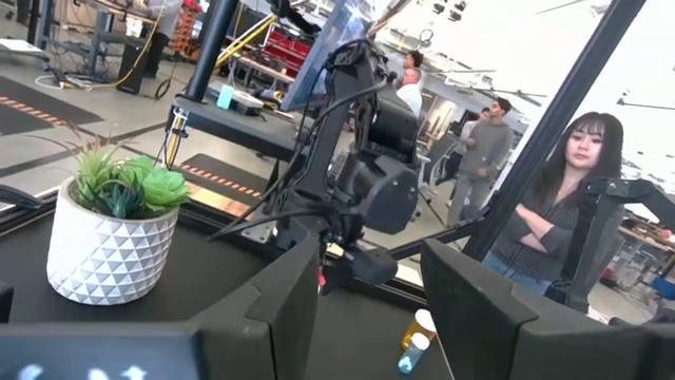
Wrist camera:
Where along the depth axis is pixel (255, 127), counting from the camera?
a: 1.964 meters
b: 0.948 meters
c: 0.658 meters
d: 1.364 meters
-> b
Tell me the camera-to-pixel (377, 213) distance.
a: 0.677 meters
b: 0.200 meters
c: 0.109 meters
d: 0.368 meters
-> d
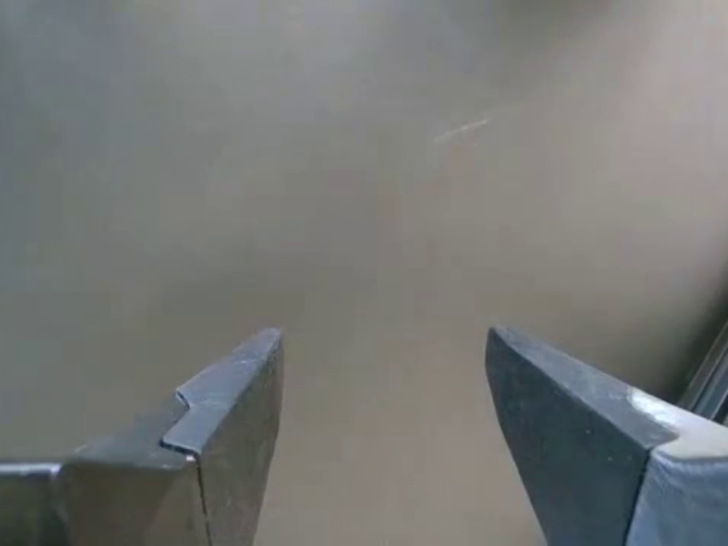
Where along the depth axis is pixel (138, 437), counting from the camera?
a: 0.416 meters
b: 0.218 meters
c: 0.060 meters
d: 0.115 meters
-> c
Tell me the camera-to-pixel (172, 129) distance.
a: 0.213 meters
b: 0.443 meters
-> a
